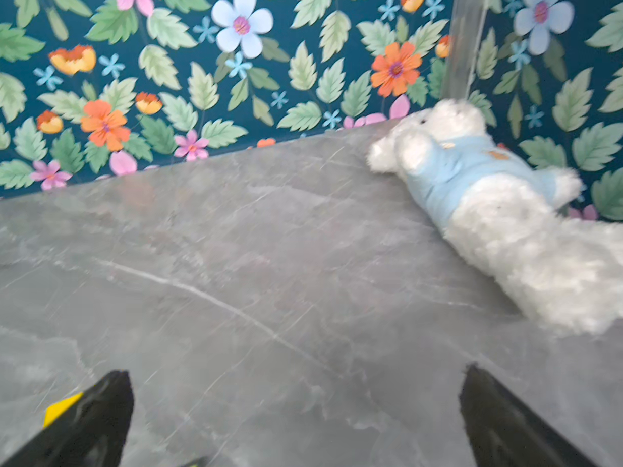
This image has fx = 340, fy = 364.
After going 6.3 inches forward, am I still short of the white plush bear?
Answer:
no
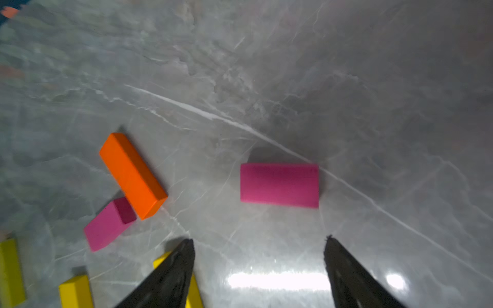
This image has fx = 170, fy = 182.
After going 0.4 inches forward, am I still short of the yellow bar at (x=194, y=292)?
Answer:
yes
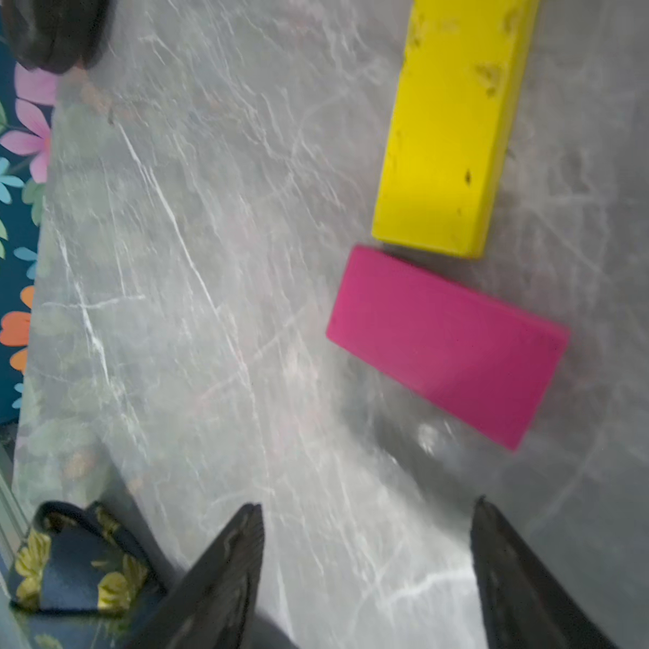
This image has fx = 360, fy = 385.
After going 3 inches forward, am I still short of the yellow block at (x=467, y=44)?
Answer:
no
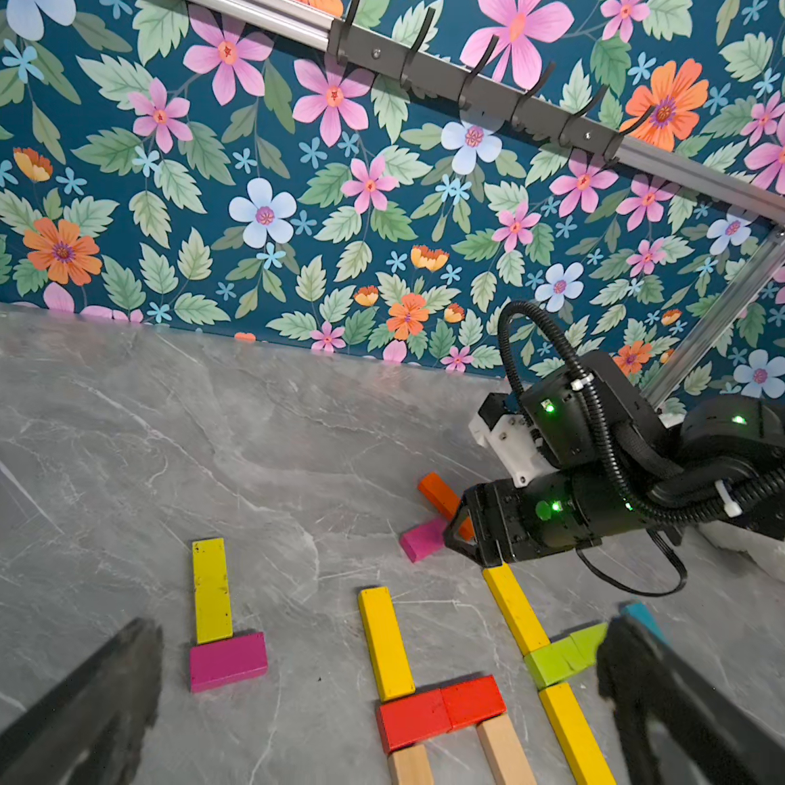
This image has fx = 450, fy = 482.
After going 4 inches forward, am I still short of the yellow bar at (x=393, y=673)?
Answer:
yes
